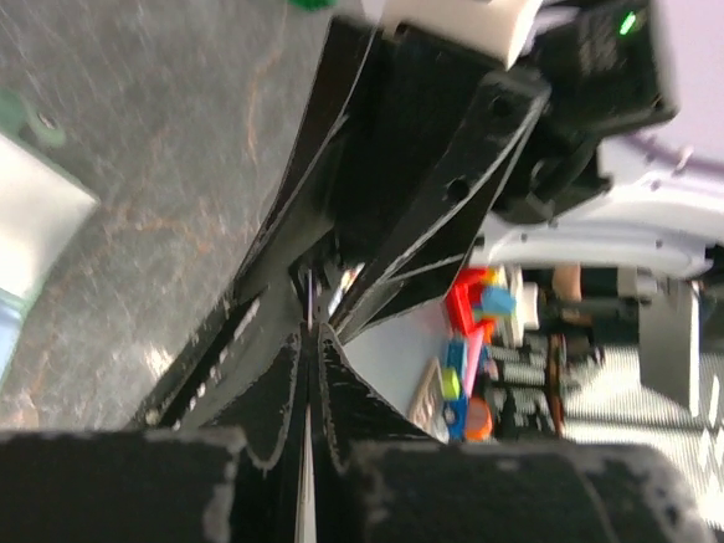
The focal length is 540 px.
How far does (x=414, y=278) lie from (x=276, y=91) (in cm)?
30.0

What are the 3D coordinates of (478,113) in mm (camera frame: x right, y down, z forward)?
(43, -58, 203)

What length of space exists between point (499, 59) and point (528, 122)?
0.028 m

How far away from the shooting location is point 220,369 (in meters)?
0.394

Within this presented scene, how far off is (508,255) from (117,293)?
334 millimetres

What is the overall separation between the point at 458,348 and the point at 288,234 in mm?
800

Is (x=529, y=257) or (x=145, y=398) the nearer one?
(x=145, y=398)

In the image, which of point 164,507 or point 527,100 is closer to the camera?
point 164,507

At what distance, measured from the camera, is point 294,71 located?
0.506 meters

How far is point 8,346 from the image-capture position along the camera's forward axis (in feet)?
0.765

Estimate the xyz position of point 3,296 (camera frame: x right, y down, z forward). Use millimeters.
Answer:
(-167, 12, 235)

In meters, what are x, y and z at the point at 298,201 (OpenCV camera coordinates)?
(-0.026, -0.028, 0.217)

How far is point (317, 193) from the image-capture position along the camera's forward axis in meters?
0.223

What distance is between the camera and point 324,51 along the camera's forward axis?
221mm

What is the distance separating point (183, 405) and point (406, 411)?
1.562 ft

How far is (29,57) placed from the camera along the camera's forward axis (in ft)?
0.840

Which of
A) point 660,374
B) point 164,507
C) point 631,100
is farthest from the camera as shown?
point 660,374

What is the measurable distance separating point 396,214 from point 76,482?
0.183m

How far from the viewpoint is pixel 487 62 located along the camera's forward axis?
206mm

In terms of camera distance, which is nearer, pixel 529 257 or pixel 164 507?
pixel 164 507

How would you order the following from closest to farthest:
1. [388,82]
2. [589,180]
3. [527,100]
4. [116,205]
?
[527,100]
[388,82]
[116,205]
[589,180]

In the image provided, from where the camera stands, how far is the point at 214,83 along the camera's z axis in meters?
0.393

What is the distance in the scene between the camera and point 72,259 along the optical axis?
278 millimetres
